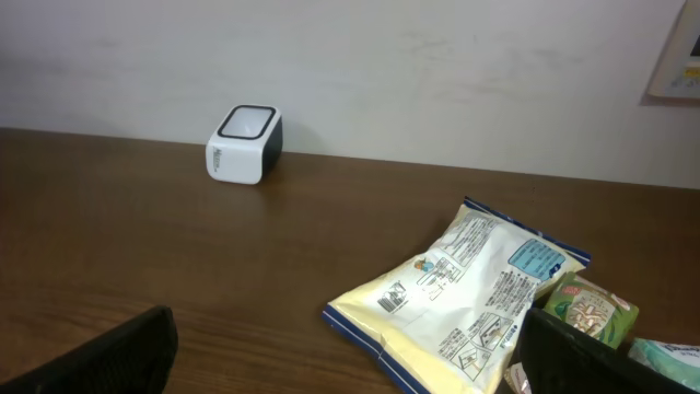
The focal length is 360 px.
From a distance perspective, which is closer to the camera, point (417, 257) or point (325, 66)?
point (417, 257)

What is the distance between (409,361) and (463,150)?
1.398 feet

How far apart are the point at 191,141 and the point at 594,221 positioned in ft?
2.235

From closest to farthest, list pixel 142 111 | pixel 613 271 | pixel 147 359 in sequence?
pixel 147 359, pixel 613 271, pixel 142 111

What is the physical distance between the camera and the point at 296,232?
0.432 meters

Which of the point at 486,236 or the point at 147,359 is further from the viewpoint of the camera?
the point at 486,236

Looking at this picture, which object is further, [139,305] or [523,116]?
[523,116]

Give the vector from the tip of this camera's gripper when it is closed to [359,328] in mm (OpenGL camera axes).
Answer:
(10, -69, -182)

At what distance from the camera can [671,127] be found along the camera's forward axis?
0.518m

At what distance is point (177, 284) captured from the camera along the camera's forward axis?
0.351 m

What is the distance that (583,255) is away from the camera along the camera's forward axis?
0.343 metres

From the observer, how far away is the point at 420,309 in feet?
0.946

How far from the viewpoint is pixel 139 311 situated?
0.320 m

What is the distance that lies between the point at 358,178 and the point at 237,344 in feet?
1.085

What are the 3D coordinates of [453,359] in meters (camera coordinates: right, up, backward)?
(0.075, -0.115, -0.248)

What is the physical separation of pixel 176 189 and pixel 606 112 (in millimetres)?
649

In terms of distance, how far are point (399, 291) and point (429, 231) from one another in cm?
15.6

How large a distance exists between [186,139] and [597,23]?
694 millimetres

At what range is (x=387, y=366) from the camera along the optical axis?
0.844 ft

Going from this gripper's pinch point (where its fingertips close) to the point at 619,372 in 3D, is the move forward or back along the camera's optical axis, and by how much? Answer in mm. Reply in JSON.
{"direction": "back", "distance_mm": 33}

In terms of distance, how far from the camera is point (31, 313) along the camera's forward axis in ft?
1.032

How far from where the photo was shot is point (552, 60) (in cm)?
50.5

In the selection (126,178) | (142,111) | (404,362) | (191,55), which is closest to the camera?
(404,362)

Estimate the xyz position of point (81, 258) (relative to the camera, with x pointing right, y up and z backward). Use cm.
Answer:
(-28.7, -6.8, -38.0)

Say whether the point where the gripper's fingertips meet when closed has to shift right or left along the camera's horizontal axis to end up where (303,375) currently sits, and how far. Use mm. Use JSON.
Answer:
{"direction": "left", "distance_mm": 33}

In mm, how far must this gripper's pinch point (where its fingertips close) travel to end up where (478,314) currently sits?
226

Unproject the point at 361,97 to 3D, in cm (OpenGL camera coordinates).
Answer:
(2.4, 16.1, -58.7)
